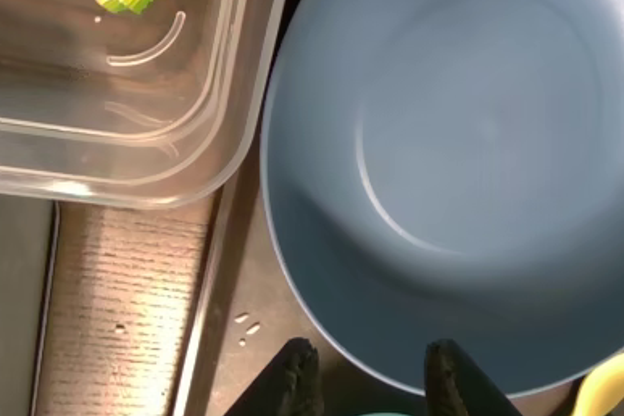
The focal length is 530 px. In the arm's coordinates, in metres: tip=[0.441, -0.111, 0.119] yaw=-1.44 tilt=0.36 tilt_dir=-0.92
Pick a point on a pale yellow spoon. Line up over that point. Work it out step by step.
Pale yellow spoon: at (615, 378)
Where the gripper would land: (286, 221)
Gap right in the picture ~ 0.181 m
Gap up in the picture ~ -0.121 m
Picture right, in the arm's axes = (cos(yaw), sin(yaw)) = (cos(-1.44), sin(-1.44)) = (0.130, -0.991)
Picture up, in the arm's axes = (-sin(yaw), cos(yaw)) = (0.991, 0.130)
Move = gap right * picture right + gap up * picture up = 0.181 * (0.130, -0.991) + (-0.121) * (0.991, 0.130) = (-0.096, -0.195) m
Target = tip + move = (0.441, -0.111) + (-0.096, -0.195) = (0.345, -0.306) m
Length of the move = sqrt((-0.096)**2 + (-0.195)**2) = 0.217 m
Lined up already (within 0.02 m)? 0.217 >= 0.02, so no
